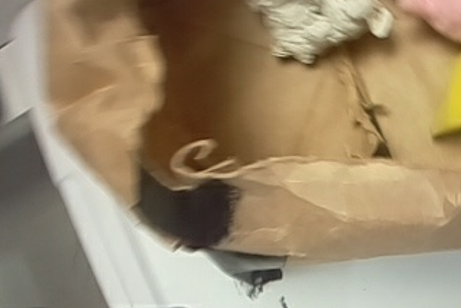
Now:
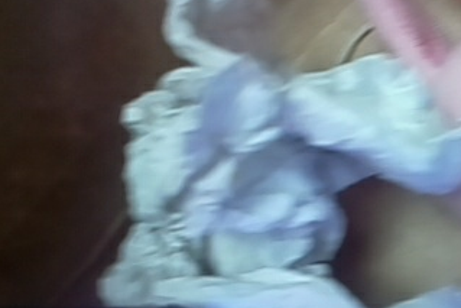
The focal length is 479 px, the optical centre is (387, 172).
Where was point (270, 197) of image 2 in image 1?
out of view
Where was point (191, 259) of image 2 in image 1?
out of view
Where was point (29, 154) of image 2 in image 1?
out of view
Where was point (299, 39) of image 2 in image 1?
out of view
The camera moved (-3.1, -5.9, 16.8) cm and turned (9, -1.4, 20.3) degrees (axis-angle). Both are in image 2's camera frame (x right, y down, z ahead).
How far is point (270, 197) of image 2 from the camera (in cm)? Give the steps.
Same point in image 1: out of view, so can't triangulate
Depth ~ 6.1 cm
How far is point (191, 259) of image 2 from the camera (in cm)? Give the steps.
Same point in image 1: out of view, so can't triangulate
Depth ~ 6.3 cm
